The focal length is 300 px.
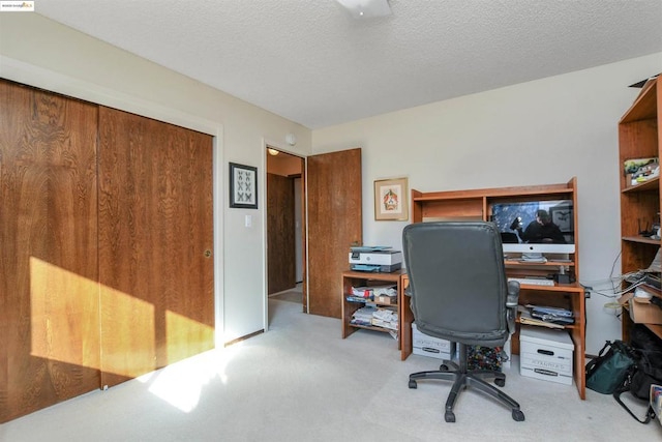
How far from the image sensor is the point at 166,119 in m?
2.39

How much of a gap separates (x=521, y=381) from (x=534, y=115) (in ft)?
7.18

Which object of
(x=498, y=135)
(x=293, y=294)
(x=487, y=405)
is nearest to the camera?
(x=487, y=405)

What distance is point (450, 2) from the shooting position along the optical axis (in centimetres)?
171

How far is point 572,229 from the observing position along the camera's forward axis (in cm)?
218

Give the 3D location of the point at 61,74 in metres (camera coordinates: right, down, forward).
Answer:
(-1.69, -0.92, 1.86)

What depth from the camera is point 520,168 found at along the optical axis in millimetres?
2709

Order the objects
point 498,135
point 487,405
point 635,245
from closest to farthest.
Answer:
1. point 487,405
2. point 635,245
3. point 498,135

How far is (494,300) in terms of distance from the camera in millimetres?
1622

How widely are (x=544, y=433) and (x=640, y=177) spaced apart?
69.8 inches

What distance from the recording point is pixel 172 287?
2453mm

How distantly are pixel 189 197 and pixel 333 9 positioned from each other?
1820 millimetres

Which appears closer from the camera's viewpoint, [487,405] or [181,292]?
[487,405]

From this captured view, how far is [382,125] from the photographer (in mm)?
3463

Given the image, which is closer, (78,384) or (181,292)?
(78,384)

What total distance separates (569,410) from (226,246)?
2.80 m

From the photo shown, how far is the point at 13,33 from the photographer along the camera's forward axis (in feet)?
5.53

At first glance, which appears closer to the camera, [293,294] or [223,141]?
[223,141]

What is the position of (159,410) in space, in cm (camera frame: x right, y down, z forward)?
(-105, 117, 183)

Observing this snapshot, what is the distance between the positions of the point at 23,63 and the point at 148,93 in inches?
27.1

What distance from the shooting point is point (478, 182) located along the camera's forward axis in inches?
114

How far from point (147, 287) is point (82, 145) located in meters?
1.09

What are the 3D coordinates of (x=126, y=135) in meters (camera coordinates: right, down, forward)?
(-1.51, -0.63, 2.19)
